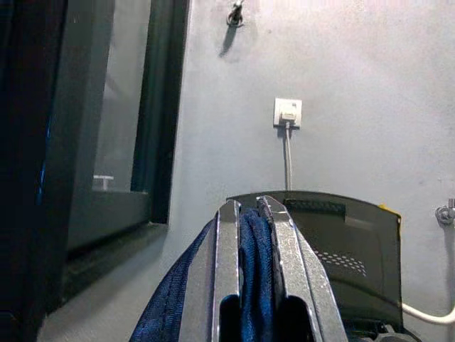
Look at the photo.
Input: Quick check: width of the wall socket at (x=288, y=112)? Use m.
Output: 0.087 metres
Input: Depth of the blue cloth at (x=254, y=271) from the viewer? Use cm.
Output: 7.8 centimetres
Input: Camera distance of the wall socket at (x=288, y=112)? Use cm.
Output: 91.5 centimetres
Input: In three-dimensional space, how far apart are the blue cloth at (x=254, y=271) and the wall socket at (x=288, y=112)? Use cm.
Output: 88.0 centimetres
